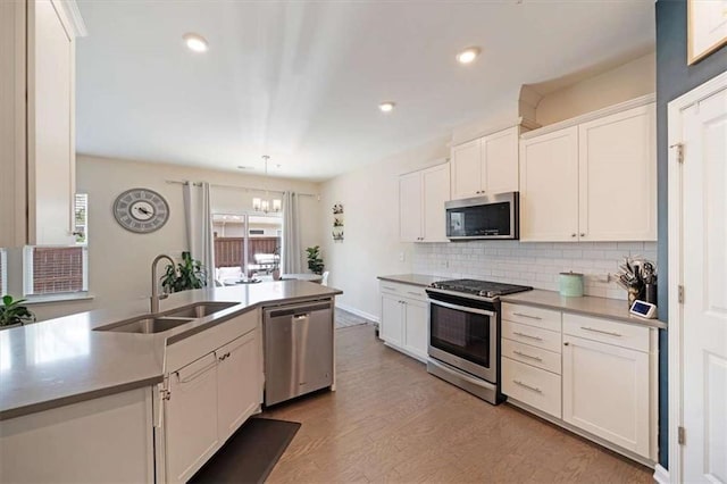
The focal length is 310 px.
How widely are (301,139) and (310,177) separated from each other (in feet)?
8.29

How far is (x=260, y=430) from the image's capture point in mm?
2326

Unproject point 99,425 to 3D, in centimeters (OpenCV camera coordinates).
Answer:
(-95, 66, 111)

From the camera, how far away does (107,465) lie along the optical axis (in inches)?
45.0

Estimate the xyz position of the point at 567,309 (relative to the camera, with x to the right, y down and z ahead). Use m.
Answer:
(1.47, 0.49, 2.21)

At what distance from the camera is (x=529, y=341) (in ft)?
8.08

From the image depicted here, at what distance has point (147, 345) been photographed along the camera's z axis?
142 cm

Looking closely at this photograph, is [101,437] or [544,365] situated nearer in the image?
[101,437]

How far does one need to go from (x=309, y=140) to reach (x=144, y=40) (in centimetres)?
223

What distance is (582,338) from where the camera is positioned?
2160 mm

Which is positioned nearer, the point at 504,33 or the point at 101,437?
the point at 101,437

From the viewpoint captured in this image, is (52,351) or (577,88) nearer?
(52,351)

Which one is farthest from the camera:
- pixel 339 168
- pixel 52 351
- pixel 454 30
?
pixel 339 168

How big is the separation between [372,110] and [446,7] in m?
1.53

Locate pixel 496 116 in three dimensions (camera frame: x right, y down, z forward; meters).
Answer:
(1.43, -1.35, 3.30)

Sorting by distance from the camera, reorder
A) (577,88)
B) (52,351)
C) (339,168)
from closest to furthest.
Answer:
(52,351) < (577,88) < (339,168)

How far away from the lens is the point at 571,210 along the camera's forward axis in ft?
8.19

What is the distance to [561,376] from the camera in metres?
2.27

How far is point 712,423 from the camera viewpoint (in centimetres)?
151

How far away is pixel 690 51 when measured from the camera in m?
1.58

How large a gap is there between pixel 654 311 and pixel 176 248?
20.6 feet

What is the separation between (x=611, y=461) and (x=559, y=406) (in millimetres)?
389

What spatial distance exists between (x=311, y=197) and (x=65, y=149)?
5734 mm
